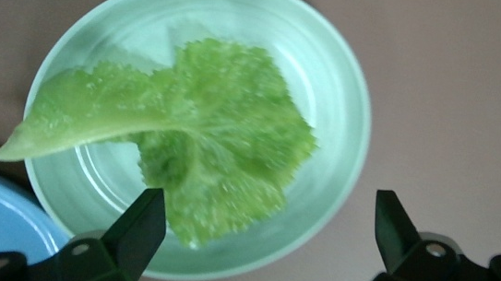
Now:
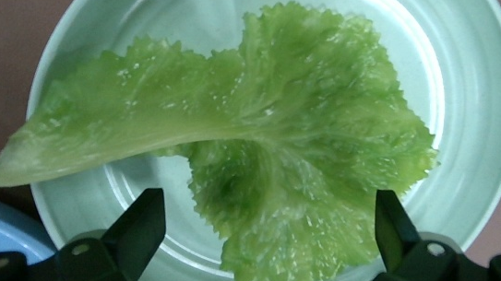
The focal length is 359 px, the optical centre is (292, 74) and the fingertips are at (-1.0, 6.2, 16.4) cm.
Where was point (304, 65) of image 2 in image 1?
[218, 80]
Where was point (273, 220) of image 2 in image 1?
[195, 184]
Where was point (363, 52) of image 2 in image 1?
[262, 70]
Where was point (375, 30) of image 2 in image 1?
[270, 55]
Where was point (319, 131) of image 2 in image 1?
[230, 125]
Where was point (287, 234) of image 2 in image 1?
[208, 196]
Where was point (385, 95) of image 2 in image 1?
[278, 99]
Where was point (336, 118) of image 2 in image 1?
[242, 116]
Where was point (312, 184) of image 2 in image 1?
[225, 161]
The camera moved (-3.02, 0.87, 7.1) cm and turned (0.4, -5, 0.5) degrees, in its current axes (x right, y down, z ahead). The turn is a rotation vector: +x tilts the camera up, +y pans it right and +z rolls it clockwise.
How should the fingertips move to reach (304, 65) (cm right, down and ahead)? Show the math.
Match in image 1: (218, 80)
Lens distortion: small
Corrected for the turn = (218, 80) rotated by (-0.4, 5, -0.5) degrees = (250, 83)
Parallax in x = 250 - 304 = -54 px
Pixels from centre = 250 - 292 = -42 px
Depth = (focal length * move right - pixels from centre * move ahead) / parallax = (359 * (-3.02) - (-42) * 7.1) / (-54) = (-1084.18 - (-298.2)) / (-54) = -785.98 / (-54) = 14.6 cm
Right of the camera = (x - centre x) * depth / focal length = (304 - 292) * 14.6 / 359 = 0.5 cm
Down from the camera = (y - centre y) * depth / focal length = (65 - 74) * 14.6 / 359 = -0.4 cm
Offset = (right, down, depth) - fingertips = (0.5, -0.4, 14.6) - (-1.0, 6.2, 16.4) = (1.5, -6.6, -1.8) cm
If I closed now, would that point be between the fingertips? no
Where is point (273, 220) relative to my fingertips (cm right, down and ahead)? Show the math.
Match in image 1: (195, 184)
Lens distortion: small
Corrected for the turn = (195, 184) rotated by (-0.4, 5, -0.5) degrees = (229, 185)
Parallax in x = 229 - 273 = -44 px
Pixels from centre = 229 - 292 = -63 px
Depth = (focal length * move right - pixels from centre * move ahead) / parallax = (359 * (-3.02) - (-63) * 7.1) / (-44) = (-1084.18 - (-447.3)) / (-44) = -636.88 / (-44) = 14.5 cm
Right of the camera = (x - centre x) * depth / focal length = (273 - 292) * 14.5 / 359 = -0.8 cm
Down from the camera = (y - centre y) * depth / focal length = (220 - 74) * 14.5 / 359 = 5.9 cm
Offset = (right, down, depth) - fingertips = (-0.8, 5.9, 14.5) - (-1.0, 6.2, 16.4) = (0.2, -0.3, -1.9) cm
If I closed now, would that point be between the fingertips? yes
